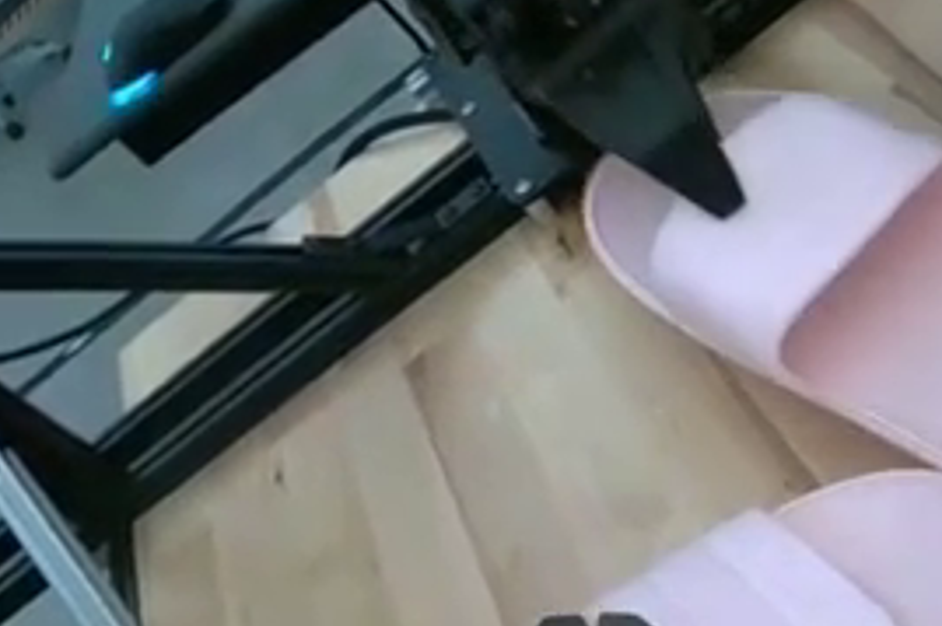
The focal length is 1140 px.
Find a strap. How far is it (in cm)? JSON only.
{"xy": [831, 169], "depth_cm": 38.7}
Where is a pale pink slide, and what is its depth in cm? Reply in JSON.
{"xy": [856, 603], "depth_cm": 34.1}
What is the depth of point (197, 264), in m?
0.610
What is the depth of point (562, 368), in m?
0.550
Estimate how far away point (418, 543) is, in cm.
54.0
